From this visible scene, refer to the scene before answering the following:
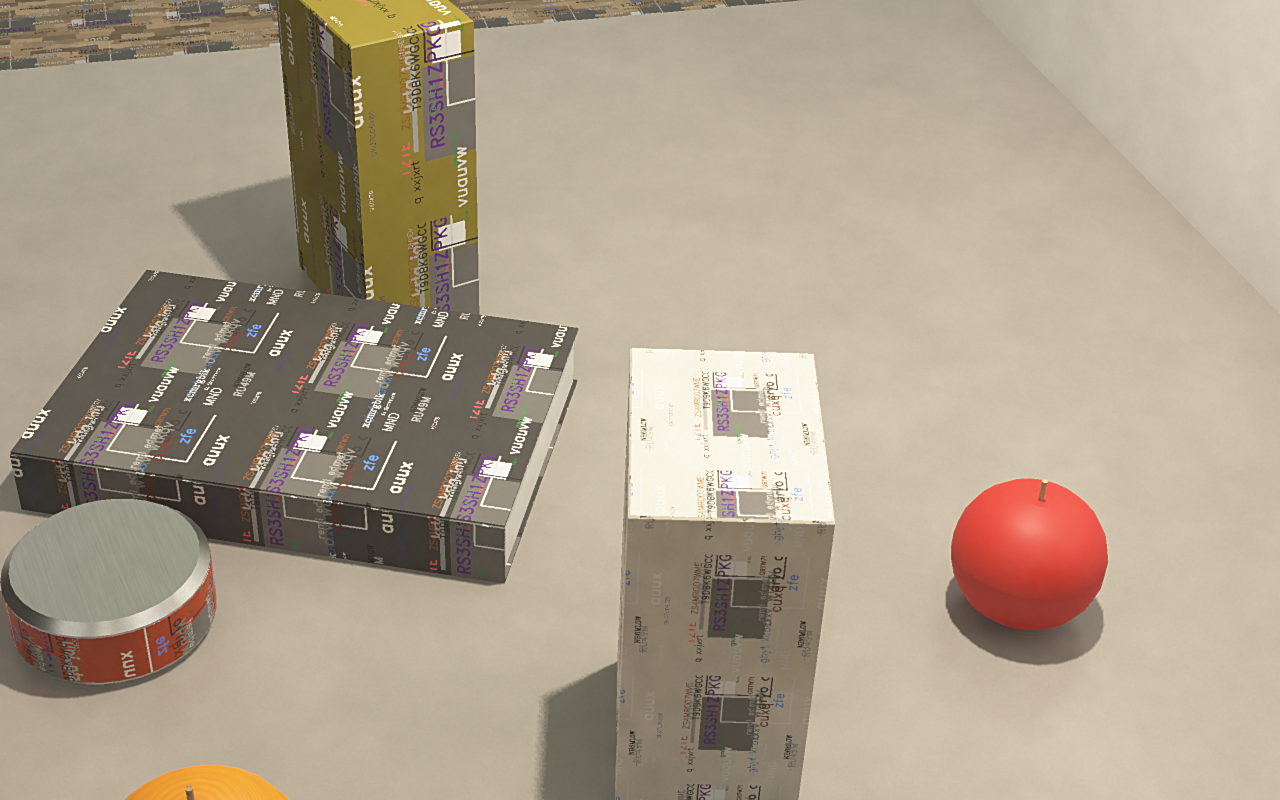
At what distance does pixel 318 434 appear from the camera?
0.832 metres

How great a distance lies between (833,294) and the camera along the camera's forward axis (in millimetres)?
1002

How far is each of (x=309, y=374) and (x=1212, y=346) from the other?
47.7 centimetres

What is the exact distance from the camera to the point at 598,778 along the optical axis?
2.354 ft

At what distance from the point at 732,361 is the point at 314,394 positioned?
0.267 metres

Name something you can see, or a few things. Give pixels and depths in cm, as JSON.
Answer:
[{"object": "book", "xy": [310, 422], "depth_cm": 83.9}]

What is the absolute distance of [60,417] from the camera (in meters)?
0.835

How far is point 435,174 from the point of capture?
0.905 m

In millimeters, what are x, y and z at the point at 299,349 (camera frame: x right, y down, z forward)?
(-166, -25, 885)

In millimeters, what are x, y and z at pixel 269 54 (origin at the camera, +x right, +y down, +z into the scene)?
(-246, -230, 1210)

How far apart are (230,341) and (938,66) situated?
0.565 metres

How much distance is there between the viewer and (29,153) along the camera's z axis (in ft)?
3.587

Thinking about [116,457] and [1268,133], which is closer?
[116,457]

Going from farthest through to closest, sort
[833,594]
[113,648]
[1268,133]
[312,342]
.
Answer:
[1268,133]
[312,342]
[833,594]
[113,648]

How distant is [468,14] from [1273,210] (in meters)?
2.215

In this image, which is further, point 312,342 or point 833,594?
point 312,342

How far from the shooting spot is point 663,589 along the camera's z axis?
0.614 m

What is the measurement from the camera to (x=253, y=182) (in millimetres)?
1076
